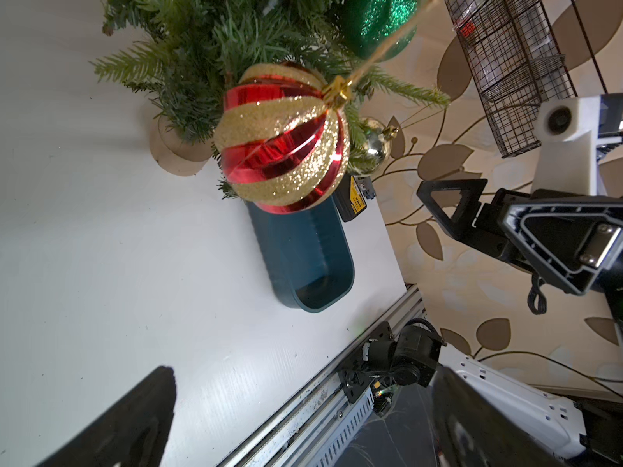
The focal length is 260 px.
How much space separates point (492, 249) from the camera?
0.918ft

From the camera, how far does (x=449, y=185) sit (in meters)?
0.284

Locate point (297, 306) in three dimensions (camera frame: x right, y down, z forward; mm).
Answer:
(-22, 104, 398)

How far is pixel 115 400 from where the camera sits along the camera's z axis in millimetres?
274

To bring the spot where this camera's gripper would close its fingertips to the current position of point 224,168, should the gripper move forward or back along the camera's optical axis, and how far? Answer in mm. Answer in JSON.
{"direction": "forward", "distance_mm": 39}

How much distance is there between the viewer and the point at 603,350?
56.0cm

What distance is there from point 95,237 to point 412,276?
0.767 metres

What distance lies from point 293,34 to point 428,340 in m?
0.478

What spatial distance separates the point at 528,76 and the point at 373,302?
536 millimetres

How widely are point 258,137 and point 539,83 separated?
2.184ft

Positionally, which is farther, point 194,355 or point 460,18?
point 460,18

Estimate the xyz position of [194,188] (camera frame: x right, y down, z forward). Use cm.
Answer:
(-17.9, -6.5, 39.1)

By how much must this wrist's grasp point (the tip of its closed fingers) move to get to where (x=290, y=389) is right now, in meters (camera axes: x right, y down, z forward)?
(-0.033, 0.185, 0.325)

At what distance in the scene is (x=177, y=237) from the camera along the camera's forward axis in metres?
0.357

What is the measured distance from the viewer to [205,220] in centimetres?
39.0

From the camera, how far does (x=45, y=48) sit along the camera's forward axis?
0.994 ft

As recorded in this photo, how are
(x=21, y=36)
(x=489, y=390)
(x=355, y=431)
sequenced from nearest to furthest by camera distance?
(x=21, y=36), (x=489, y=390), (x=355, y=431)

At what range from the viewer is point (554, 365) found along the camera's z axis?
61.8cm

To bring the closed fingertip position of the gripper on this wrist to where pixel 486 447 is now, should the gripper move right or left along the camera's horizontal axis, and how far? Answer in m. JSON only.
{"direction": "right", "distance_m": 0.048}

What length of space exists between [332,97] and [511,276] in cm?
71.9

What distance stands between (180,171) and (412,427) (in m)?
0.694

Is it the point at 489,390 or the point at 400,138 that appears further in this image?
the point at 400,138

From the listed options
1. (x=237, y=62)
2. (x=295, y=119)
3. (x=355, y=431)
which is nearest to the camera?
(x=295, y=119)

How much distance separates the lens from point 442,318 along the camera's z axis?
0.771m

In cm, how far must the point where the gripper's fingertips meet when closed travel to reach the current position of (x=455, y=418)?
4.9

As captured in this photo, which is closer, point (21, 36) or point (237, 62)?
point (237, 62)

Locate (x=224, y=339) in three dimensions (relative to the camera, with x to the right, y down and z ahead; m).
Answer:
(-0.125, 0.142, 0.367)
